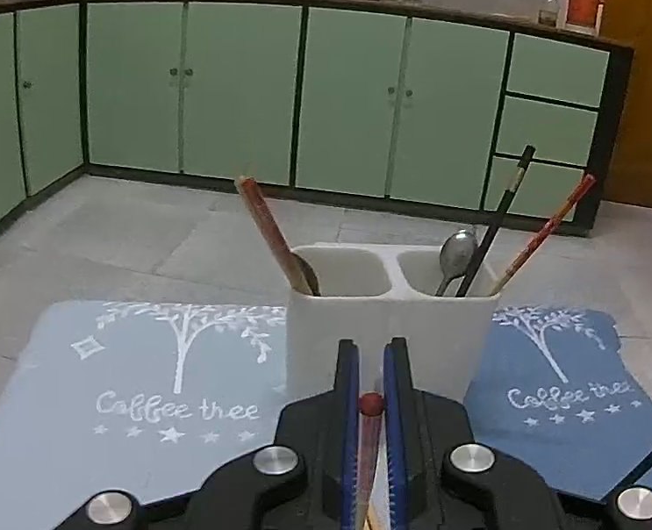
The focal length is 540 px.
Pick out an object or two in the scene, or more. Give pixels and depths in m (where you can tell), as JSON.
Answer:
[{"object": "metal spoon", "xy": [458, 255], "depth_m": 0.408}, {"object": "white two-compartment holder", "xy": [388, 330]}, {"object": "red-brown chopstick", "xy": [269, 229], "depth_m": 0.297}, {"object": "red chopstick", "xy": [370, 453]}, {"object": "light blue mat", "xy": [107, 453], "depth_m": 0.355}]

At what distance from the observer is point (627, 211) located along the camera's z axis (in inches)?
90.21

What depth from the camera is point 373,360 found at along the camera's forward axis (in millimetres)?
374

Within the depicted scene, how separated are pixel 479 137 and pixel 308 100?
64.0 centimetres

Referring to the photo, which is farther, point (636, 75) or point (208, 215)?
point (636, 75)

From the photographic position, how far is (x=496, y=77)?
173.9cm

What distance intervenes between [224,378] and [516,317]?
309mm

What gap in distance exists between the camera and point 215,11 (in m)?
1.785

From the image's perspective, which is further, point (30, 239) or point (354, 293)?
point (30, 239)

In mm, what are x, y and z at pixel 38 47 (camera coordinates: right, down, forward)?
(-1067, -755, 1642)

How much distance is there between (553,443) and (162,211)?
68.95 inches

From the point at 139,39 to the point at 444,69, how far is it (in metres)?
1.168

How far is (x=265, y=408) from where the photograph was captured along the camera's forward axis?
0.415m

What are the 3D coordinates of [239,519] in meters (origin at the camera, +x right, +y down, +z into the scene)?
(-0.012, 0.035, 0.067)

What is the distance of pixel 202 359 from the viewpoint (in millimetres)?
459

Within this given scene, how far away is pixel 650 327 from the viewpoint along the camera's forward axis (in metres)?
1.435

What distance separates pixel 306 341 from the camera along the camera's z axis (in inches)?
14.27

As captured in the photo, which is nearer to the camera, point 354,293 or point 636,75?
point 354,293
